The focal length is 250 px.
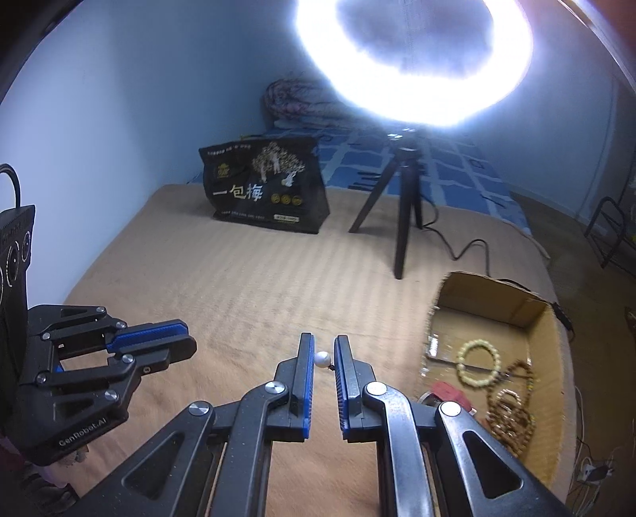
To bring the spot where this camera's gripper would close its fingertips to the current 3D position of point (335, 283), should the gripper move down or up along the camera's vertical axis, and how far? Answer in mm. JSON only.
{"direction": "up", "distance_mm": 26}

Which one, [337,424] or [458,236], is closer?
[337,424]

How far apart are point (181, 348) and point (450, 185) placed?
67.1 centimetres

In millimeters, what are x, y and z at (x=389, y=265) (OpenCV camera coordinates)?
(104, -15, 352)

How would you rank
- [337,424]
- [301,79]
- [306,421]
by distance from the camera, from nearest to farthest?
[306,421], [337,424], [301,79]

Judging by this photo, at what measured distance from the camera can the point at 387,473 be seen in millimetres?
45

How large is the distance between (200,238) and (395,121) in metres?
0.382

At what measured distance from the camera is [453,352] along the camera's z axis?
24.1 cm

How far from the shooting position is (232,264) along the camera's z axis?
1.210 feet

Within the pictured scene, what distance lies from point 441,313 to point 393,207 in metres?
0.252

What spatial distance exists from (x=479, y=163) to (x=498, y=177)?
119 mm

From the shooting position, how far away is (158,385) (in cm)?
23.2

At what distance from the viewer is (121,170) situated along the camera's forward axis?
428 millimetres

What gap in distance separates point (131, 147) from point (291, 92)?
703 mm

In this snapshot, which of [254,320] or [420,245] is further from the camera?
[420,245]

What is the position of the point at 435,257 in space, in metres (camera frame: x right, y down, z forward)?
(0.184, -0.030, 0.358)

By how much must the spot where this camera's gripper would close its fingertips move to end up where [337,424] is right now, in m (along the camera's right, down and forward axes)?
(0.016, 0.109, 0.080)

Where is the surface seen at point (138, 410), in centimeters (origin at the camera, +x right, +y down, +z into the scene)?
(-22.8, 16.8, 20.7)

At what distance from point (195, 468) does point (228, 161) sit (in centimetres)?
44.5

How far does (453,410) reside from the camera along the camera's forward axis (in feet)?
0.206

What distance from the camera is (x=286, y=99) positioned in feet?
2.793

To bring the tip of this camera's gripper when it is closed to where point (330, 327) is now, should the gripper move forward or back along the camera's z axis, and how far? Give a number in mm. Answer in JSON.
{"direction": "forward", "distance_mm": 158}

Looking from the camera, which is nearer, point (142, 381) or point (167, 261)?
point (142, 381)

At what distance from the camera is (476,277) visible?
0.793 feet

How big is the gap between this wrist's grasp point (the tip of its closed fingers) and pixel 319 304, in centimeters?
18.2

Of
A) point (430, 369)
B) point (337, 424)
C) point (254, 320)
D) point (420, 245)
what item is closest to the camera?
point (337, 424)

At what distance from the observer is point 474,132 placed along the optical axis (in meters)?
1.087
